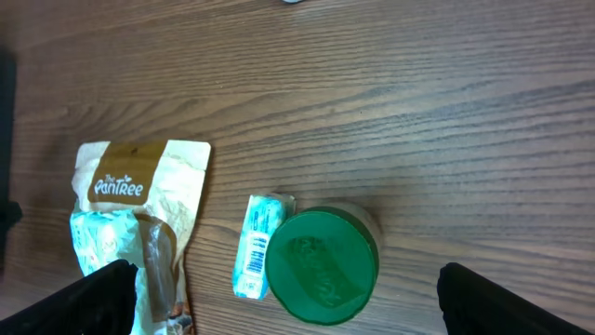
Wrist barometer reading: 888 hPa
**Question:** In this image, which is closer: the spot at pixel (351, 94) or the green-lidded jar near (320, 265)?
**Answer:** the green-lidded jar near (320, 265)

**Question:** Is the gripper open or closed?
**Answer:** It is open.

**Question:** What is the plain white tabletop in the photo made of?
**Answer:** The tabletop isn't plain white; it is brown with a wood grain pattern.

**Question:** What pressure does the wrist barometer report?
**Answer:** The wrist barometer reports 888 hPa.

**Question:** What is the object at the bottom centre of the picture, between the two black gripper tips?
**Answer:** It is a round container with a green top.

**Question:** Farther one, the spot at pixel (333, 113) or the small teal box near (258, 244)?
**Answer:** the spot at pixel (333, 113)

